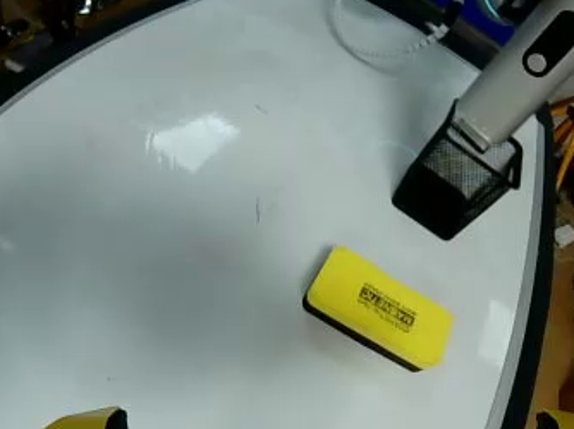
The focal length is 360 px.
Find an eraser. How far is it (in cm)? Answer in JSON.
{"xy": [378, 308], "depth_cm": 26.7}
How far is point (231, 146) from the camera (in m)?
0.31
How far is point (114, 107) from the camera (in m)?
0.28
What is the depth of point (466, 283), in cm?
32.5
